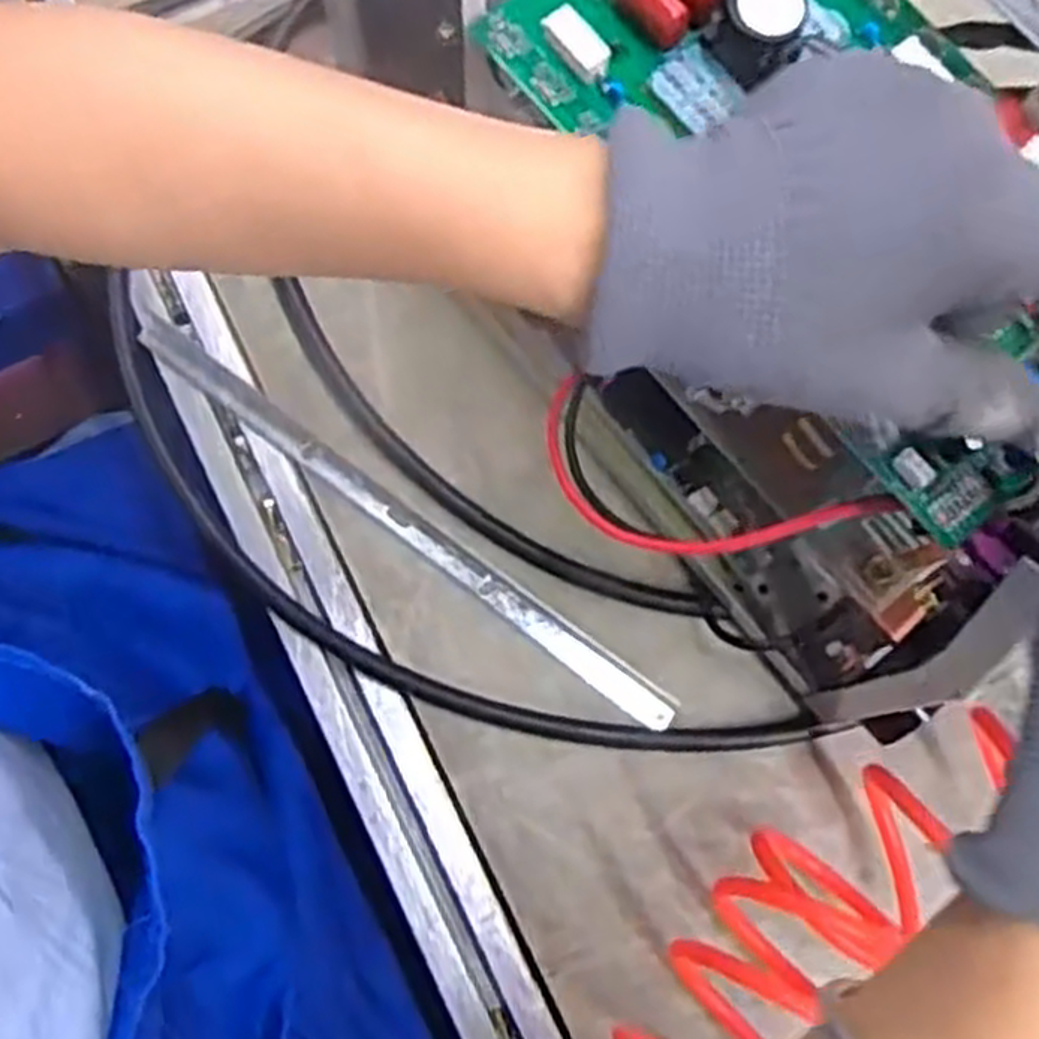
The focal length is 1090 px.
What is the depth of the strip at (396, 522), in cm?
52.2
